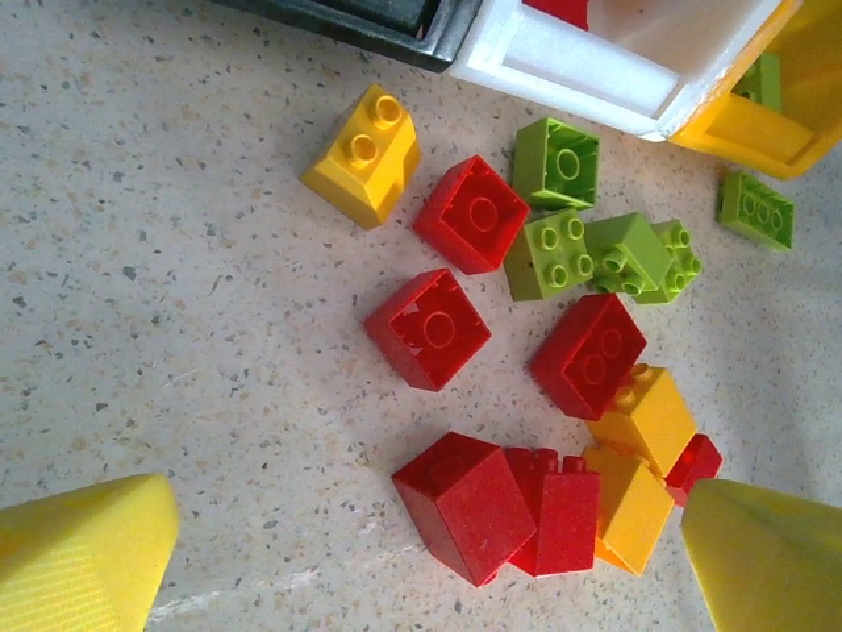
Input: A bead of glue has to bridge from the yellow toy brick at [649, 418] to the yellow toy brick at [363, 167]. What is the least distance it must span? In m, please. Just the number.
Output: 0.126
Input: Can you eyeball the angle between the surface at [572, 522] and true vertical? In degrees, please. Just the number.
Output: 88
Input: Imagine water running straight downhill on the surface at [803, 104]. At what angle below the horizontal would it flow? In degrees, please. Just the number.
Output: 89
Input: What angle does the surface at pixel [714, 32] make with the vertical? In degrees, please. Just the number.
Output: 2
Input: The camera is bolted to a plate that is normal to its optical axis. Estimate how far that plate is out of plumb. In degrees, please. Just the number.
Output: 60
